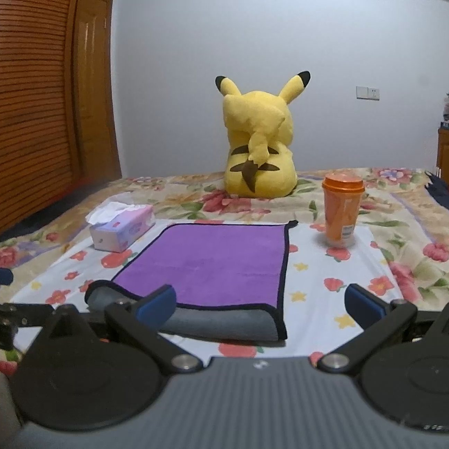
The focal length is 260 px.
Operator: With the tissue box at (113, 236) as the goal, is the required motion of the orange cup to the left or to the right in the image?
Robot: left
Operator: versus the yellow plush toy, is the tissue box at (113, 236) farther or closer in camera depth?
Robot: closer
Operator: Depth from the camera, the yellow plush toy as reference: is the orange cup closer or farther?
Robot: closer
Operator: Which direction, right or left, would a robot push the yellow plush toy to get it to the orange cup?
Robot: right
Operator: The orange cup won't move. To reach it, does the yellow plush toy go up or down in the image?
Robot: down
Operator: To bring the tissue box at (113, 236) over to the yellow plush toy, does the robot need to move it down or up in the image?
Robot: up
